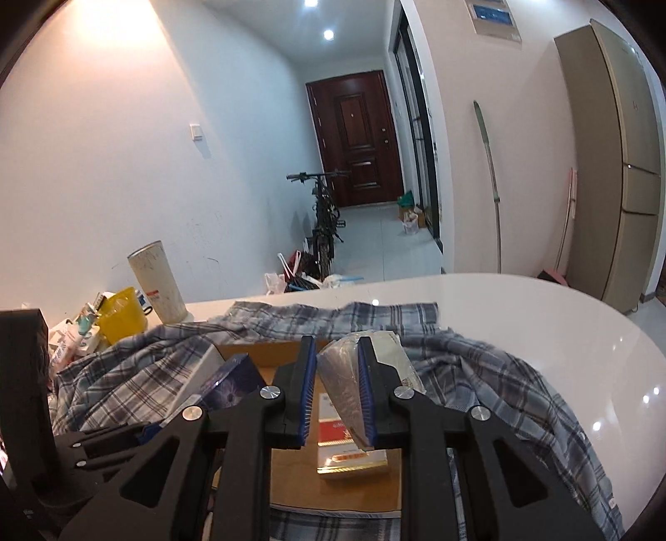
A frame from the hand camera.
> How far into the scene is the point at [389, 64], counting from the camera? Give it in m. A rough figure will do. Tell me briefly.
2.4 m from the camera.
> What depth would a depth sensor at the camera report for the point at [465, 143]? Give it in m. A rough figure will do. Tell me briefly.
Approximately 1.1 m.
> If you measured straight from the point at [283, 78] to the point at [228, 120] with a ruler, what would you get? Give it in m. A rough figure will do. Tell me briefly.
Close to 1.6 m.
> Give the depth of the point at [228, 120] relative to the camera. Give it in m. A rough figure will do. Tell me briefly.
Maybe 1.3 m.
> Which is nearer in depth, the point at [439, 70] or the point at [206, 316]? Tell me briefly.
The point at [206, 316] is nearer.
> Which of the point at [310, 66] and the point at [283, 78] is at the front, depth-wise? Tell me briefly.
the point at [283, 78]
> Could you tell me how far apart the point at [206, 316] and the point at [389, 64] really are? Give it in m. A rough figure will do. Tell me briefly.
Around 3.5 m.
